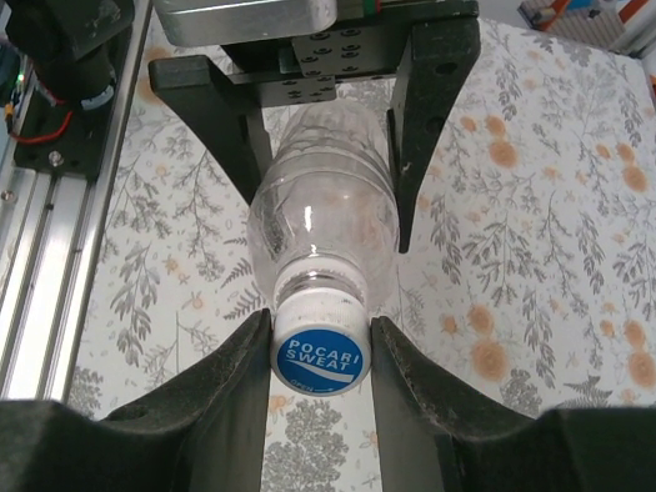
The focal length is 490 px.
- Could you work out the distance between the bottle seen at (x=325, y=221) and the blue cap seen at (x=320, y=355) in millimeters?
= 54
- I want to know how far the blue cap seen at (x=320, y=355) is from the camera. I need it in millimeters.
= 135
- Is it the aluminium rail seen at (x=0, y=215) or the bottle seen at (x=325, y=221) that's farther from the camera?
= aluminium rail
